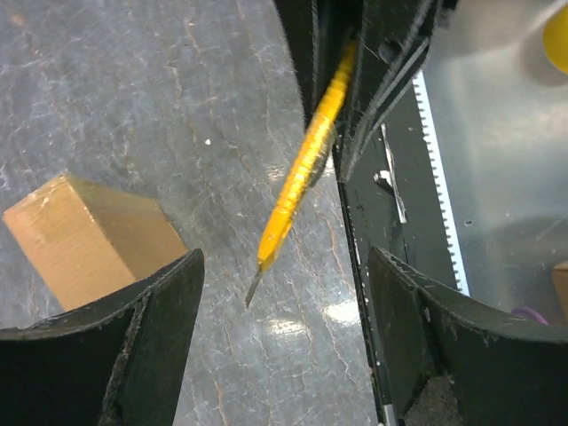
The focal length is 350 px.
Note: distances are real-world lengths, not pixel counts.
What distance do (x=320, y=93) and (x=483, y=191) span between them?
361 mm

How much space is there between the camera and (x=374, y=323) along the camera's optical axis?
0.420 metres

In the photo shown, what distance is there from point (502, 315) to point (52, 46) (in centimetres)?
55.2

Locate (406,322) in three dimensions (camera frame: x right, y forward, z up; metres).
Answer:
(0.035, 0.102, -0.032)

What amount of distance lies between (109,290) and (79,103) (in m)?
0.306

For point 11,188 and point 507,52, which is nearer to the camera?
point 11,188

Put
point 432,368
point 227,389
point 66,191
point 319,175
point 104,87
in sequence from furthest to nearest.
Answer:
point 104,87
point 227,389
point 66,191
point 319,175
point 432,368

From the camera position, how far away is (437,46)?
451 millimetres

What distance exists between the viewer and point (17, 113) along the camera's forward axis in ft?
1.403

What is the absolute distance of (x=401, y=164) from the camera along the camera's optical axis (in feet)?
1.424

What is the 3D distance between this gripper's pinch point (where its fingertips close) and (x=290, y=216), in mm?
18

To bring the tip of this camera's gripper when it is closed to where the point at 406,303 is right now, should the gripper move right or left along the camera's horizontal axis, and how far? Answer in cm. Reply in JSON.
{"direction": "right", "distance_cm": 3.6}

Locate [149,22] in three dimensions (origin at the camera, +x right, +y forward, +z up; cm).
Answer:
(-18.0, 44.4, 24.7)

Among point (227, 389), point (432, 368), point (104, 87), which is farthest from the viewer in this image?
point (104, 87)

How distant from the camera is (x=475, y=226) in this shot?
431 mm

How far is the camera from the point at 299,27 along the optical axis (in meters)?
0.138

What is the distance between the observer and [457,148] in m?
0.440

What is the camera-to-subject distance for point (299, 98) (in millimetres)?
442

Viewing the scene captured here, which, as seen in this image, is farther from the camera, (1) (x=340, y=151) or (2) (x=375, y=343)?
(2) (x=375, y=343)

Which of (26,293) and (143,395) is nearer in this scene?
(143,395)

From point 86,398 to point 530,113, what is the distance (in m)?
0.545

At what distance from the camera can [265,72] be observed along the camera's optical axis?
17.44 inches

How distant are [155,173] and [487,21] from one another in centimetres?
47.5

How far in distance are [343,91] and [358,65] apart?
0.016 meters

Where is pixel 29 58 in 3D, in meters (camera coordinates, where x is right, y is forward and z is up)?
(-0.327, 0.434, 0.197)

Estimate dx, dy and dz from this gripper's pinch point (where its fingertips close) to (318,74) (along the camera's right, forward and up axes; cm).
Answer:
(1.4, 0.2, 8.0)

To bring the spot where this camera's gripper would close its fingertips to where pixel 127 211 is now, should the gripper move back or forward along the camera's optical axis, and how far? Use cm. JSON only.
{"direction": "forward", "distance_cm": 16.7}
